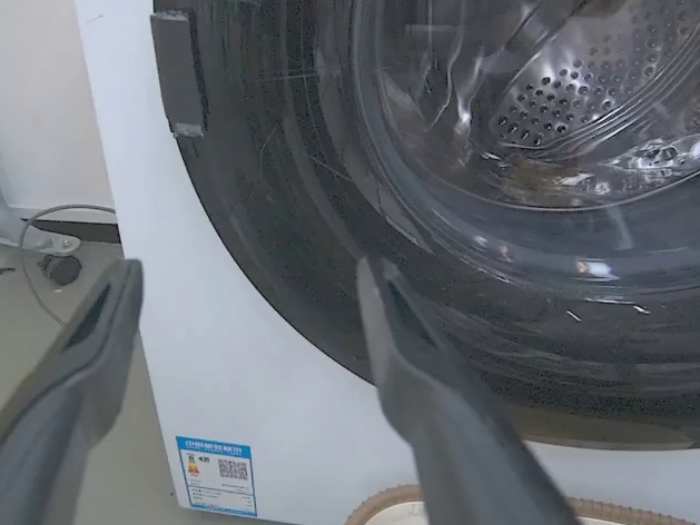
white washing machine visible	Yep
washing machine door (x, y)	(334, 224)
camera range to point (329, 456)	47 centimetres
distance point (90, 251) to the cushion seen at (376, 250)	Can't see any cushion
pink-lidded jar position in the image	Not in this picture
